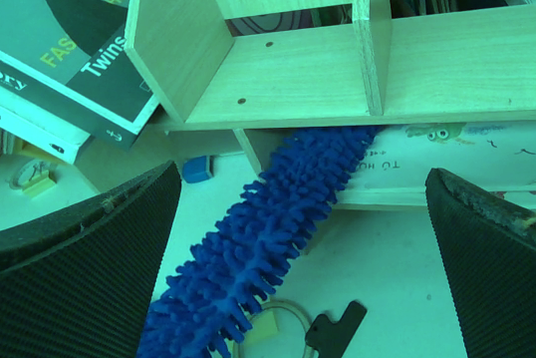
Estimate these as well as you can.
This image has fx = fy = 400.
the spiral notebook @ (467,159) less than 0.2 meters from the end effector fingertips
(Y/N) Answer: N
